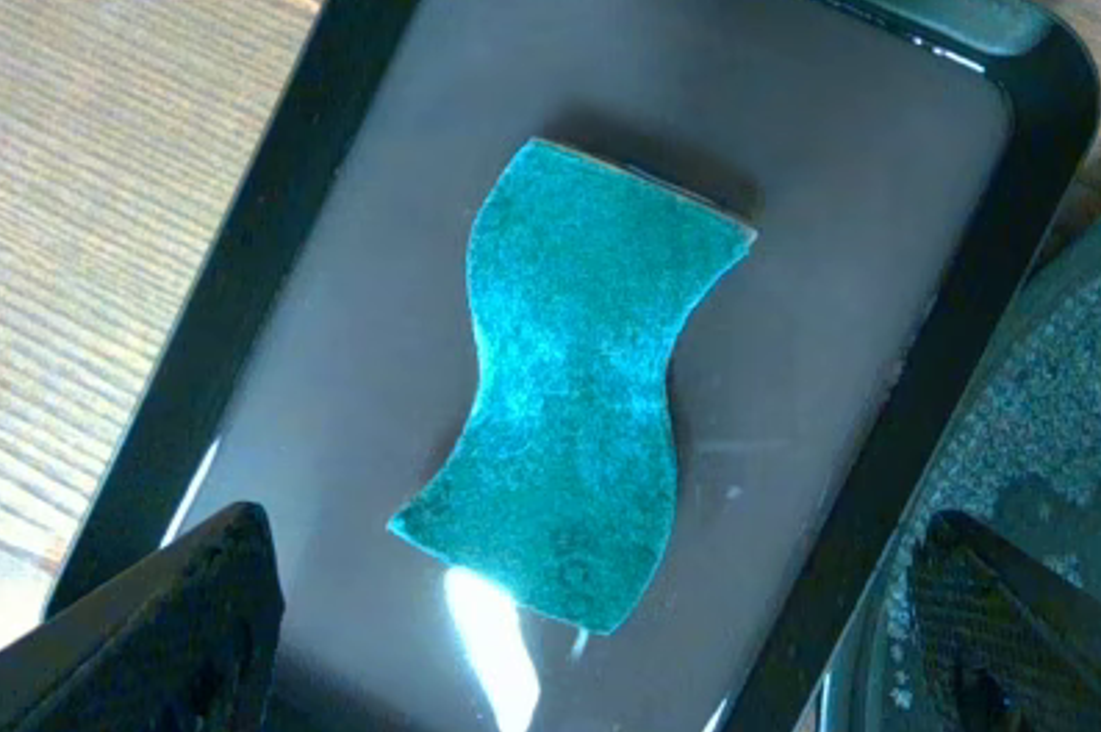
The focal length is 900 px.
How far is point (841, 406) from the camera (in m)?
0.257
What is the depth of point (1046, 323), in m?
0.249
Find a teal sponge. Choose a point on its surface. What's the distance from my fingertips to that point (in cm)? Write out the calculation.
Where the fingertips would meet: pixel (586, 556), depth ≈ 9.5 cm
Teal sponge: pixel (575, 389), depth ≈ 23.6 cm
Forward = object depth - fingertip depth = 23.6 - 9.5 = 14.1 cm
Right of the fingertips ≈ -0.4 cm
Down from the fingertips ≈ 0.6 cm
Total distance = sqrt(forward^2 + right^2 + down^2) = sqrt(14.1^2 + (-0.4)^2 + 0.6^2) = 14.1 cm
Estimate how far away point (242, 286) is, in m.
0.255
